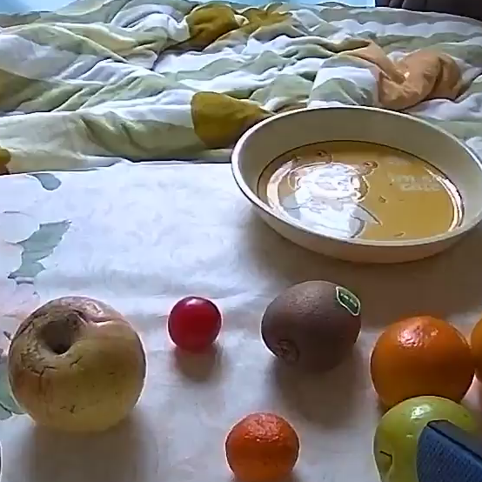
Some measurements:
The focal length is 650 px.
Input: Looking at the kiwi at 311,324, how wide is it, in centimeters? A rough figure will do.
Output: The true width of the kiwi at 311,324 is 5 centimeters.
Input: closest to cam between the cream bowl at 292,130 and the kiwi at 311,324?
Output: Of the cream bowl at 292,130 and the kiwi at 311,324, the one in front from the camera's view is the kiwi.
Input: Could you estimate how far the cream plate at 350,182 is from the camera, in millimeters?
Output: From the viewpoint of this photo, the cream plate at 350,182 is 495 millimeters away.
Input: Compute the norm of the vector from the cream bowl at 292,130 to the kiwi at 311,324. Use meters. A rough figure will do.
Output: From the cream bowl at 292,130 to the kiwi at 311,324 it is 0.24 meters.
